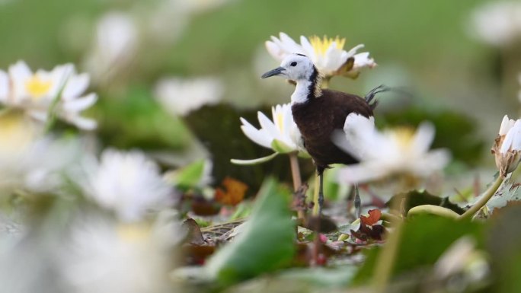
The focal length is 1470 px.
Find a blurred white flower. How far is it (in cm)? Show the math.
Location: (388, 151)
Edges: (334, 142), (449, 157)
Span in pixels = sqrt((449 - 334)^2 + (157 - 142)^2) = 116 px
Actual span ≈ 11.3 cm
Depth = focal length * actual span / span in pixels = 1470 * 11.3 / 116 = 143.2 cm
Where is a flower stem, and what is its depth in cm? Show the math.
Location: (296, 177)
Edges: (292, 152), (302, 218)
Span in pixels = sqrt((302 - 292)^2 + (218 - 152)^2) = 67 px
Actual span ≈ 8.8 cm
Depth = focal length * actual span / span in pixels = 1470 * 8.8 / 67 = 193.1 cm
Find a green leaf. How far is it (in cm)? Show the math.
Location: (422, 243)
Edges: (353, 280), (480, 224)
Span in pixels = sqrt((480 - 353)^2 + (280 - 224)^2) = 139 px
Actual span ≈ 13.8 cm
Depth = focal length * actual span / span in pixels = 1470 * 13.8 / 139 = 145.9 cm
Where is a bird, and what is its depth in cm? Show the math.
Location: (322, 114)
Edges: (298, 53), (359, 213)
Span in pixels = sqrt((359 - 298)^2 + (213 - 53)^2) = 171 px
Actual span ≈ 20.5 cm
Depth = focal length * actual span / span in pixels = 1470 * 20.5 / 171 = 176.2 cm
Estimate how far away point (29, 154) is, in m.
1.608
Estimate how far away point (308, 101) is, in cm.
175.2
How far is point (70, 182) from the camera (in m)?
1.523
